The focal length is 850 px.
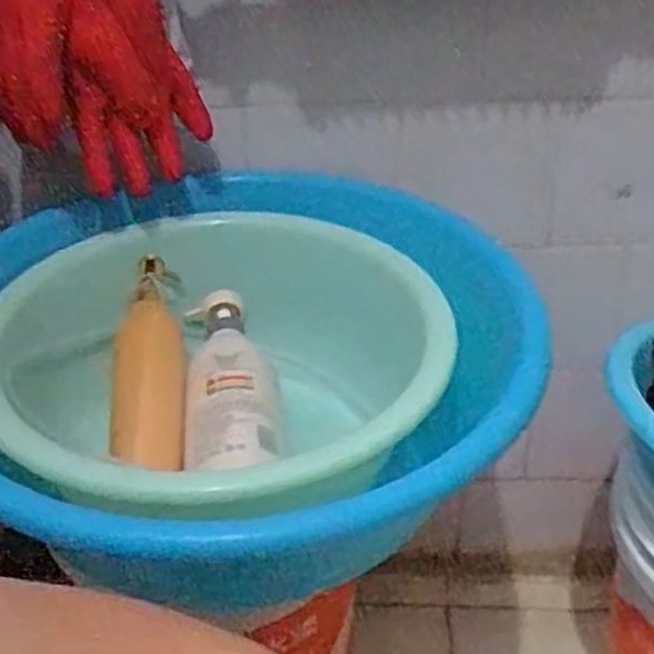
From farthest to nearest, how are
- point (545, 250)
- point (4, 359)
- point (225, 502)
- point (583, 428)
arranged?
point (583, 428) → point (545, 250) → point (4, 359) → point (225, 502)

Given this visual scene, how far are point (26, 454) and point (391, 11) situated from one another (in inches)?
18.22

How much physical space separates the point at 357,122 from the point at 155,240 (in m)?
0.229

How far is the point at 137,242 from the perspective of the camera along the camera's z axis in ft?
2.529

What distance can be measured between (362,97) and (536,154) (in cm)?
18.0

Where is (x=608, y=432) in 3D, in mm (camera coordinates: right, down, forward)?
(320, 120, 985)

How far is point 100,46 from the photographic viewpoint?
0.672 meters

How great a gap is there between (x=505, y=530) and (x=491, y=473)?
0.077m

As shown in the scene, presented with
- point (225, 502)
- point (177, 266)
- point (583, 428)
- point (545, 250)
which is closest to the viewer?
point (225, 502)

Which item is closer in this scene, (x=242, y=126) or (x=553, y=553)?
(x=242, y=126)

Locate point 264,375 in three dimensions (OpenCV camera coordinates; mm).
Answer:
(-49, 37, 659)

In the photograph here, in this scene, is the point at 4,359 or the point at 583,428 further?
the point at 583,428

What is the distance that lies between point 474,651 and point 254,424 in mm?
596

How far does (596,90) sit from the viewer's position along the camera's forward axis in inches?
30.88

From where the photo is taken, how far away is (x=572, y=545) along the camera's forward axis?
3.364 feet

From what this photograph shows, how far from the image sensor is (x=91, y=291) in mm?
742

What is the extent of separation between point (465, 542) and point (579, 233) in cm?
41.8

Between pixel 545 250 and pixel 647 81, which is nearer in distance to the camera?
pixel 647 81

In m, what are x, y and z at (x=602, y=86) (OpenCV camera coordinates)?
(0.255, -0.222, 0.786)

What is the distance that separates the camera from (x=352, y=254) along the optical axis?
782mm

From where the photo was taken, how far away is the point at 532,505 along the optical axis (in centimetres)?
102.8

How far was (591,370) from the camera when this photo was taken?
968mm

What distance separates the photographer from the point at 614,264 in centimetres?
89.0
